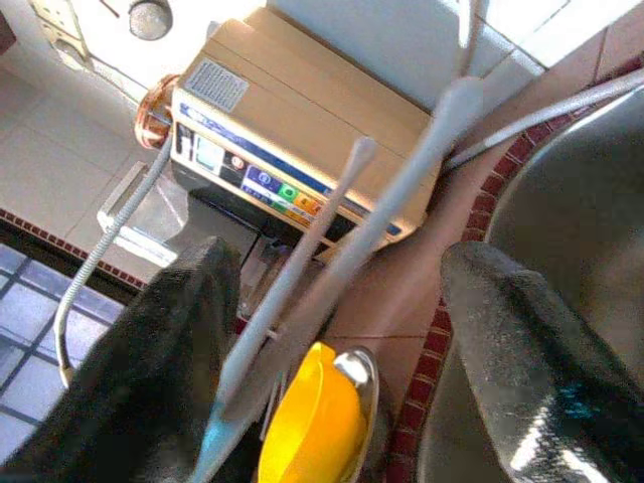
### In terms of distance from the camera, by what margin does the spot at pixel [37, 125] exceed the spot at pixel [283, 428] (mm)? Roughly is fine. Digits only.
654

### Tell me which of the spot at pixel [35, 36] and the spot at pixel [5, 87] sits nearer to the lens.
spot at pixel [35, 36]

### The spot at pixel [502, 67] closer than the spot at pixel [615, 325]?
nope

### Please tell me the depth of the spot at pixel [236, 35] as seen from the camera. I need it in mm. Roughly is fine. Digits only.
403

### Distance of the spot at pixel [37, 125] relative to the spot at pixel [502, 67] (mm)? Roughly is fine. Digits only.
1106

